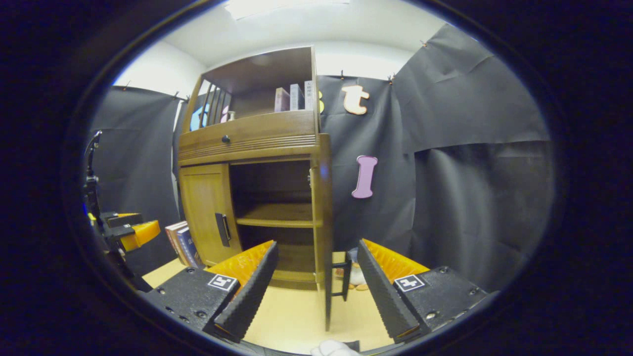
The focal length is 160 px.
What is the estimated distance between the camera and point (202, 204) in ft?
1.57

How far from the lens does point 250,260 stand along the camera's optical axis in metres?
0.10

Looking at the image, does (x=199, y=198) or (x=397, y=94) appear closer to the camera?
(x=199, y=198)

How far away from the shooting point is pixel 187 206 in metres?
0.48

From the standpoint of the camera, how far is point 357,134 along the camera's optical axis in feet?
3.16

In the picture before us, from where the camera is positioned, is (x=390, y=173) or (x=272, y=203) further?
(x=390, y=173)

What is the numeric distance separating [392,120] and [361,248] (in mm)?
1114

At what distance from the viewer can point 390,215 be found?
978 millimetres

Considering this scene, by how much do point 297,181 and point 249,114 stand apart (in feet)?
1.79

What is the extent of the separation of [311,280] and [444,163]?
810 mm

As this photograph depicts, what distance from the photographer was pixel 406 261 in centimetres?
9.1

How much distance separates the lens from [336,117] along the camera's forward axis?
0.95 meters

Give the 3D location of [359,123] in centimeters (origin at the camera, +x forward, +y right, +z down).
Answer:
(95.9, 27.6, -43.6)

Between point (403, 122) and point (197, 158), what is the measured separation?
1.18 meters

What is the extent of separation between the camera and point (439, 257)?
1.692 feet

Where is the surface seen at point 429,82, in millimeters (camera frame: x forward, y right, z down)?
(510, 599, -599)

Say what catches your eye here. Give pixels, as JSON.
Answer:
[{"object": "plush penguin", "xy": [353, 270]}]

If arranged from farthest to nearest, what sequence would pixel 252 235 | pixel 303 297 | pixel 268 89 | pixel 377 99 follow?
pixel 377 99 > pixel 268 89 > pixel 252 235 > pixel 303 297
